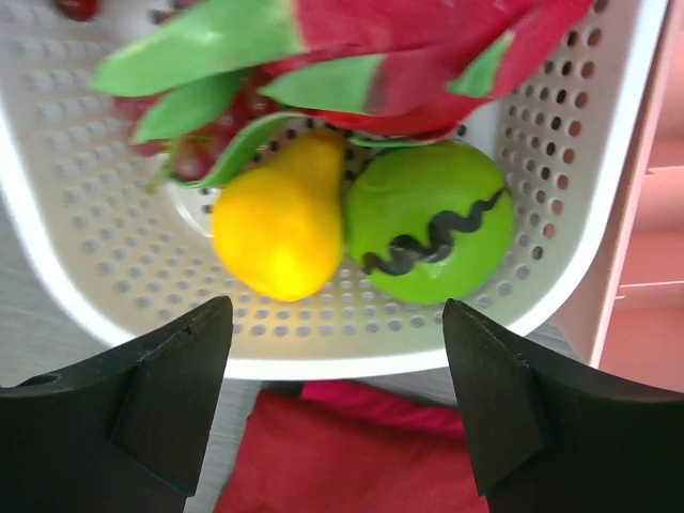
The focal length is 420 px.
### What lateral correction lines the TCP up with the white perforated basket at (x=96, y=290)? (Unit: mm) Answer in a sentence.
With respect to the gripper tips, the lateral displacement of the white perforated basket at (x=96, y=290) is 107 millimeters left.

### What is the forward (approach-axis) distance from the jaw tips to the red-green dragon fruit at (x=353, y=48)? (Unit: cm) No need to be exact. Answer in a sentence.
The fingertips would draw level with the red-green dragon fruit at (x=353, y=48) after a forward move of 6 centimeters.

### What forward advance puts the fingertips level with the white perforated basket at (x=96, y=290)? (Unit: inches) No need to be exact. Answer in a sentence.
Only counting the approach direction, the white perforated basket at (x=96, y=290) is forward of the fingertip plane by 1 inch.

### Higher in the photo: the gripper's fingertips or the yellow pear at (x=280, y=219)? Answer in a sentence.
In the photo, the yellow pear at (x=280, y=219) appears higher than the gripper's fingertips.

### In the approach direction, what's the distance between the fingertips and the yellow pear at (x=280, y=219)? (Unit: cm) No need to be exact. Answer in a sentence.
In the pointing direction, the distance still to close between the jaws and the yellow pear at (x=280, y=219) is 5 centimeters.

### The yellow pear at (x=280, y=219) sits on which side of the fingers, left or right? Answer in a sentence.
Measured against the claw, the yellow pear at (x=280, y=219) lies left.

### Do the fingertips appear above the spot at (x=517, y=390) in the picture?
Yes.

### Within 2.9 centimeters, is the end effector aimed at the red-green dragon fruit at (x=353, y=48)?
No.

